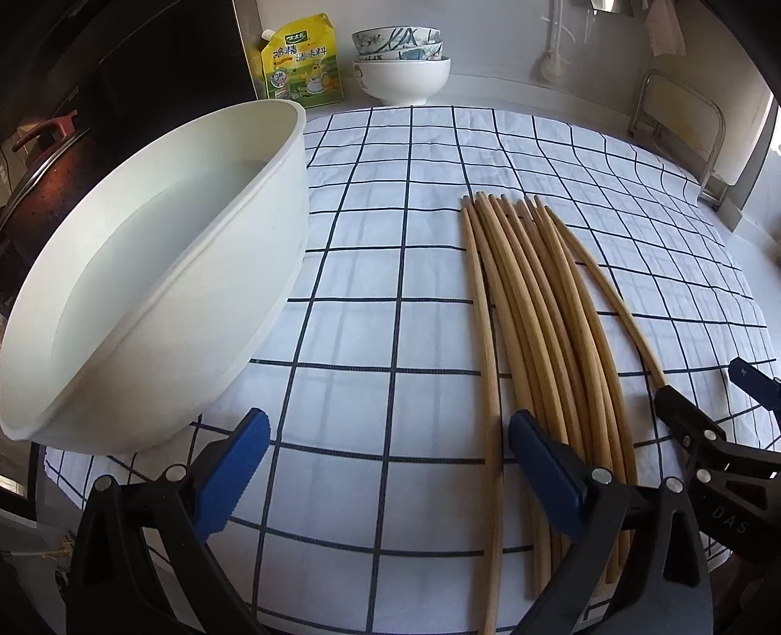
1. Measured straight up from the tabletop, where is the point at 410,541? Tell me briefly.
The point at 410,541 is 0.0 cm above the tabletop.
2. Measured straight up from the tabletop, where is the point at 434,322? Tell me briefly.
Measured up from the tabletop, the point at 434,322 is at 0.0 cm.
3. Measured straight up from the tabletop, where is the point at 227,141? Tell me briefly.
Relative to the tabletop, the height of the point at 227,141 is 4.8 cm.
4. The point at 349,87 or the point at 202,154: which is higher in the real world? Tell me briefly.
Of the point at 349,87 and the point at 202,154, the point at 202,154 is higher.
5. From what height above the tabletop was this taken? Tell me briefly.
The lens's height over the tabletop is 12.2 cm.
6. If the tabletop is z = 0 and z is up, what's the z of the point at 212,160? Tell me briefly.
Relative to the tabletop, the height of the point at 212,160 is 3.4 cm.
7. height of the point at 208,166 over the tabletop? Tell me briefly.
The point at 208,166 is 2.9 cm above the tabletop.
